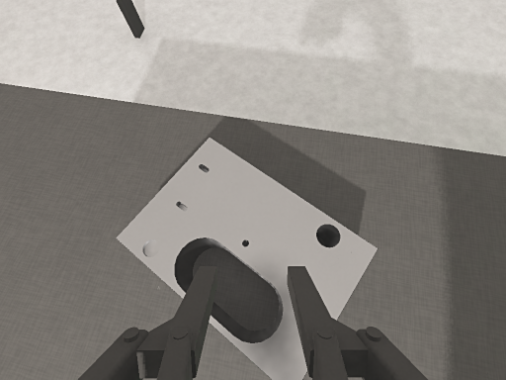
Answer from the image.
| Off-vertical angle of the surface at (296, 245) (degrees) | 90 |
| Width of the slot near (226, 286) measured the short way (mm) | 54 |
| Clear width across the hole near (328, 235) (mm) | 23 |
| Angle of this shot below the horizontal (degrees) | 69 |
